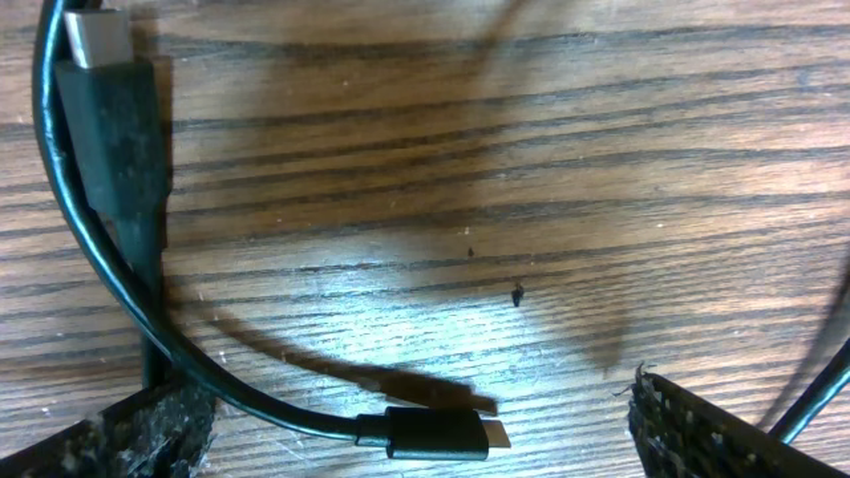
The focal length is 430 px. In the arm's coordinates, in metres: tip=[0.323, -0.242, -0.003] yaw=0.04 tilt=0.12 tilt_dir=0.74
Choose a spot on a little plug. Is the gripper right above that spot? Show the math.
Little plug: pixel (438, 434)
Going straight down, the gripper lands at: (420, 376)
Gap right in the picture ≈ 0.004 m
Gap up in the picture ≈ -0.011 m
Picture right, in the arm's axes = (cos(yaw), sin(yaw)) = (cos(0.04), sin(0.04)) = (0.999, 0.040)
Picture up, in the arm's axes = (-sin(yaw), cos(yaw)) = (-0.040, 0.999)
Move = gap right × picture right + gap up × picture up = 0.004 × (0.999, 0.040) + (-0.011) × (-0.040, 0.999) = (0.004, -0.011) m
Goal = tip + move = (0.323, -0.242) + (0.004, -0.011) = (0.327, -0.253) m
Length of the move = √(0.004² + (-0.011)²) = 0.012 m
Lined up (within 0.02 m)? 0.012 < 0.02, so yes
